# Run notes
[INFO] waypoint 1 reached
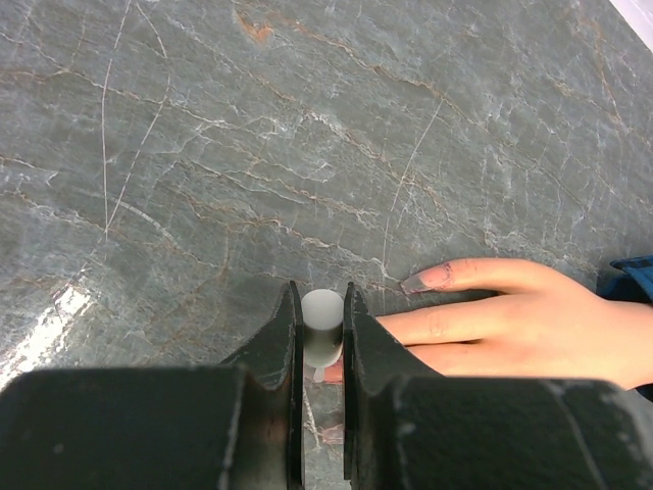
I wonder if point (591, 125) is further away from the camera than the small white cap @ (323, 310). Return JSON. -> {"estimate": true}
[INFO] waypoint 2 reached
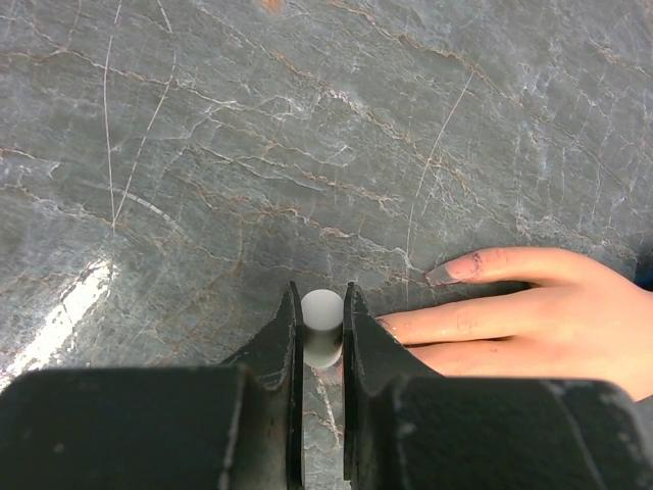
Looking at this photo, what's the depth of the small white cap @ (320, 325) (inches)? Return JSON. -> {"estimate_in": 5.0}
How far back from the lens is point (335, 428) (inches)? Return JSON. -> {"estimate_in": 6.7}
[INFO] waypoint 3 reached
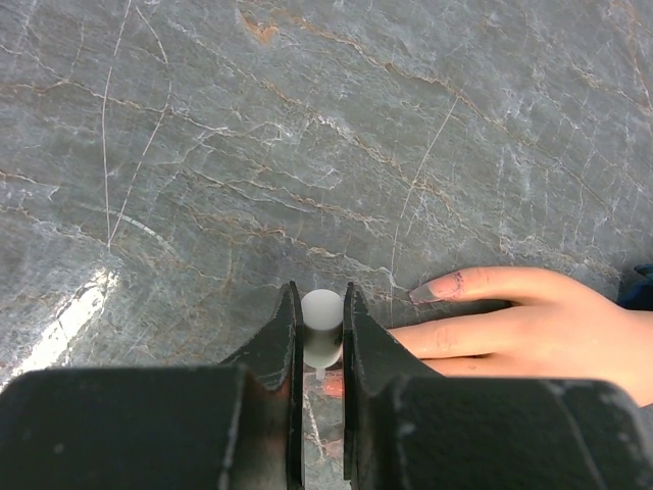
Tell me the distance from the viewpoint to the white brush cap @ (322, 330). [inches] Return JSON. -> {"estimate_in": 5.0}
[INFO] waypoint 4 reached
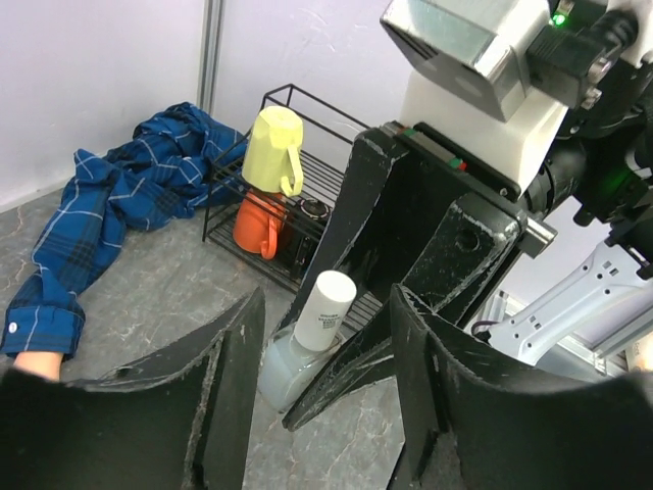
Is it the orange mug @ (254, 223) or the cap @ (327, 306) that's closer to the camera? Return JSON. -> {"estimate": "cap"}
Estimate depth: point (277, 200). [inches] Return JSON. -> {"estimate_in": 24.5}
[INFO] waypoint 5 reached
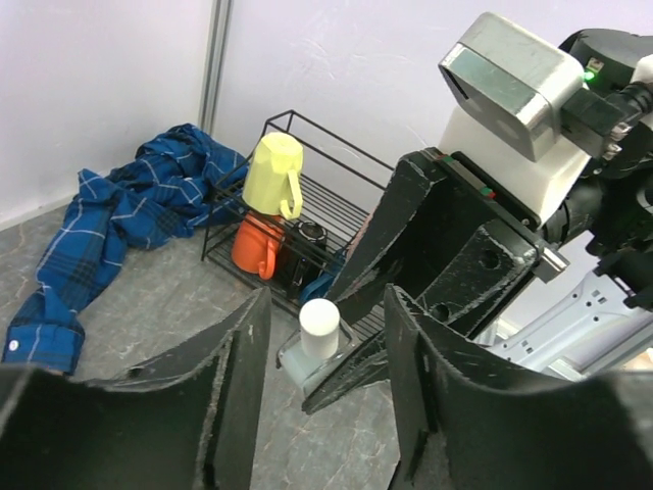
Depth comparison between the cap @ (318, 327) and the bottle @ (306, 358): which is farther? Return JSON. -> {"estimate": "bottle"}
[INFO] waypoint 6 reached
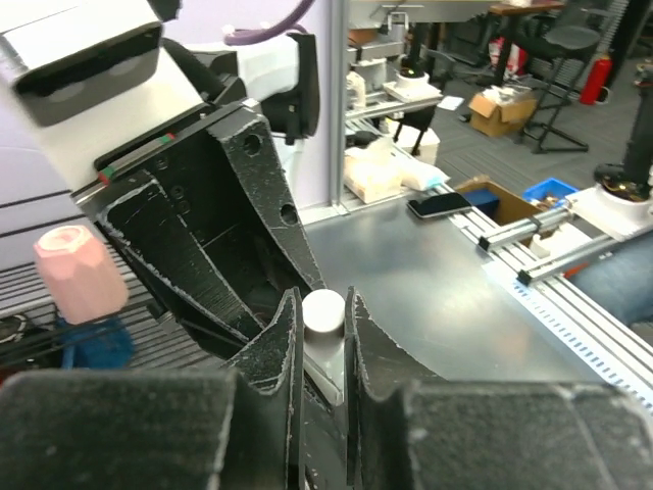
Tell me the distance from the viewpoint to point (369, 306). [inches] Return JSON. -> {"estimate_in": 4.7}
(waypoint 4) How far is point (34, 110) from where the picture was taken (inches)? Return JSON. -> {"estimate_in": 24.2}
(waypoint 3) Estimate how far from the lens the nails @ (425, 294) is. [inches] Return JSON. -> {"estimate_in": 7.7}
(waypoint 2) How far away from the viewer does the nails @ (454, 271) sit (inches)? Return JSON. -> {"estimate_in": 7.4}
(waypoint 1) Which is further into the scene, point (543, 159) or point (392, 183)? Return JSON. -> {"estimate": "point (543, 159)"}
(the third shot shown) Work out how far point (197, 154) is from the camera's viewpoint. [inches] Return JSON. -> {"estimate_in": 6.8}
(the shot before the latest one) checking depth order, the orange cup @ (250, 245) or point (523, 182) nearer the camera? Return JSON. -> {"estimate": "point (523, 182)"}
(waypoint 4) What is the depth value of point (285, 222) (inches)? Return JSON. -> {"estimate_in": 24.8}
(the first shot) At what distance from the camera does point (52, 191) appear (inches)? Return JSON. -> {"estimate_in": 6.0}
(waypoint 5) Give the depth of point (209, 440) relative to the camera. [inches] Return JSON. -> {"estimate_in": 2.7}
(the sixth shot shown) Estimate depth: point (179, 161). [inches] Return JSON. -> {"estimate_in": 5.9}
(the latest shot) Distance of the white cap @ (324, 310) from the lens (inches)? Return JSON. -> {"estimate_in": 5.2}
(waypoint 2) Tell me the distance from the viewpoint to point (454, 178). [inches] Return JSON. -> {"estimate_in": 8.1}
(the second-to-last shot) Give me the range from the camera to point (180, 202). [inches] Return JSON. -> {"estimate_in": 28.7}
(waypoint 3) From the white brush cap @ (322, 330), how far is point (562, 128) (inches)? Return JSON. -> {"estimate_in": 8.7}
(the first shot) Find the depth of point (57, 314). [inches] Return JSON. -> {"estimate_in": 5.7}
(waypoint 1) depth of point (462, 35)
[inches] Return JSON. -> {"estimate_in": 10.1}
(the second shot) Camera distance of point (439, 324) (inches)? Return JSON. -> {"estimate_in": 6.6}
